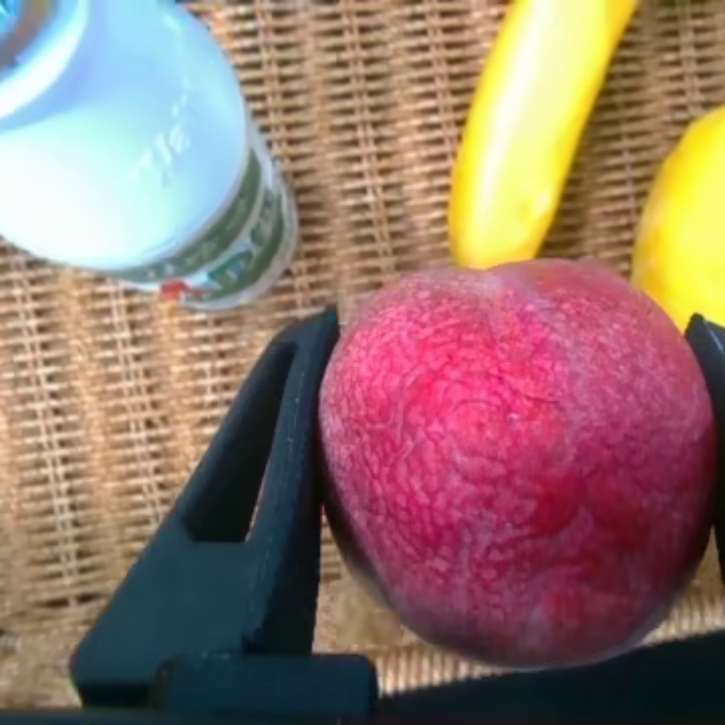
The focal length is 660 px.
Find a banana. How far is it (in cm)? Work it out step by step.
Location: (536, 123)
Opposite edges: (471, 102), (578, 144)
Span in pixels = sqrt((578 - 471)**2 + (144 - 102)**2) = 115 px
Real span ~ 3.4 cm
Depth = focal length * real span / span in pixels = 660 * 3.4 / 115 = 19.5 cm
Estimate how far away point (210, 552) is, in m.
0.08
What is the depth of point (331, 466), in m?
0.10
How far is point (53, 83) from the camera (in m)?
0.08
